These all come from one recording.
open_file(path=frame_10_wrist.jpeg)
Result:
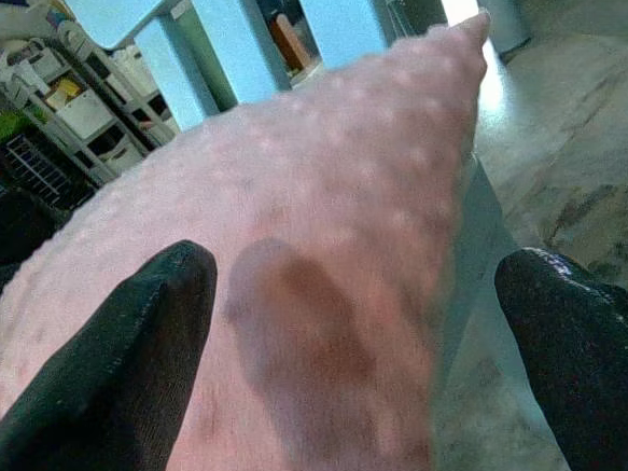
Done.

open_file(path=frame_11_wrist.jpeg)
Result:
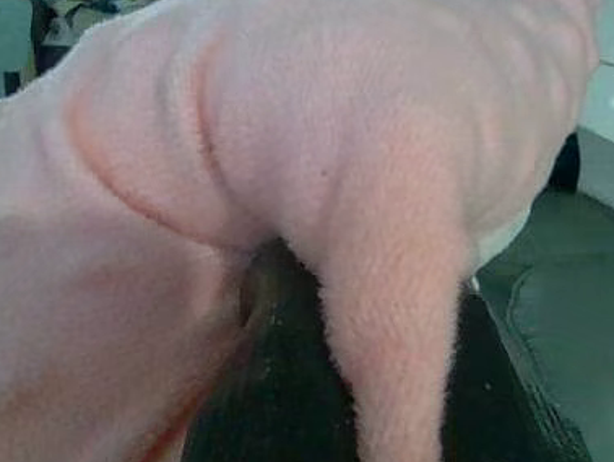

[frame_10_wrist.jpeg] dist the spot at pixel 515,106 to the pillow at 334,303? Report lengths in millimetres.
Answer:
Looks like 898 millimeters.
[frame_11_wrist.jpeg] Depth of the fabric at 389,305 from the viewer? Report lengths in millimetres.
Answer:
Around 62 millimeters.
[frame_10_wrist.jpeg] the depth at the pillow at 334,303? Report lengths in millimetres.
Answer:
About 123 millimeters from the camera.
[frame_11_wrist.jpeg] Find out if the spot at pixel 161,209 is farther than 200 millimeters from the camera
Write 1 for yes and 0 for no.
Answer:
0
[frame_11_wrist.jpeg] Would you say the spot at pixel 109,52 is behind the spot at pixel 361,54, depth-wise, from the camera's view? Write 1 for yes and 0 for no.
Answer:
1
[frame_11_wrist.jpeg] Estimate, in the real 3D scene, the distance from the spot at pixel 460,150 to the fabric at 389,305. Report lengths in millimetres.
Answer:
Roughly 22 millimeters.
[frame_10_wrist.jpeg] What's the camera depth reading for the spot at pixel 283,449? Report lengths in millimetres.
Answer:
I'd estimate 102 millimeters.
